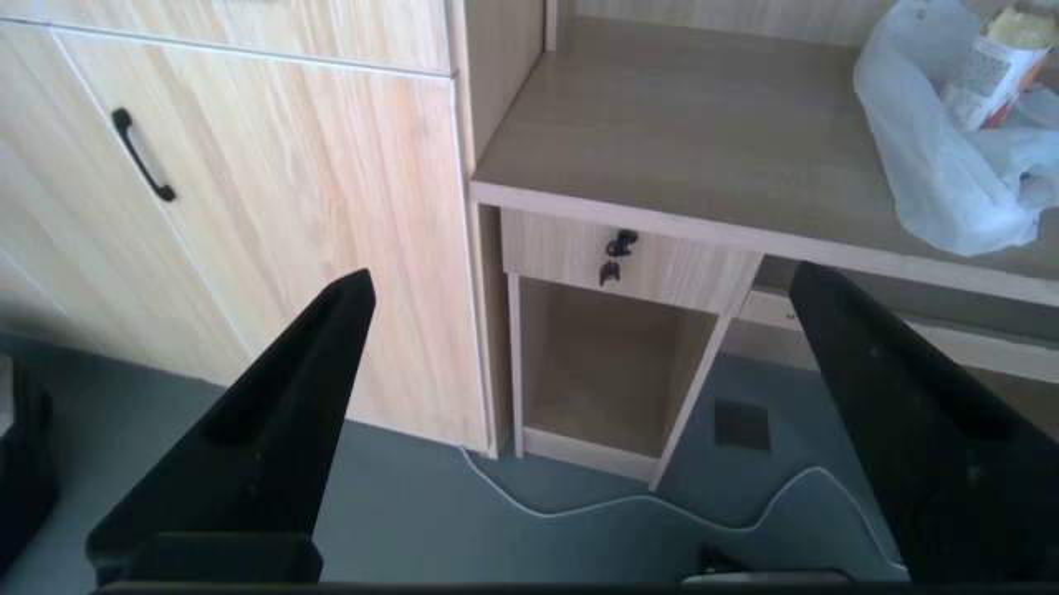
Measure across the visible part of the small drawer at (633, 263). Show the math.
Real size ≈ 28.7 cm
Edges: (504, 240), (749, 285)
Size in pixels = √((749 - 504)² + (285 - 240)²) = 249 px
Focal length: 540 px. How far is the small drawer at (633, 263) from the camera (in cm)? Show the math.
Distance from the camera = focal length × real size / size in pixels = 540 × 28.7 / 249 = 62.2 cm
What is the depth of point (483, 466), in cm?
110.3
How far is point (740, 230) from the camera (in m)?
0.55
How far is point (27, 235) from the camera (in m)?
0.86
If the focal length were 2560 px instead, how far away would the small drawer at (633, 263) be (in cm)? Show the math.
Distance from the camera = focal length × real size / size in pixels = 2560 × 28.7 / 249 = 295.1 cm
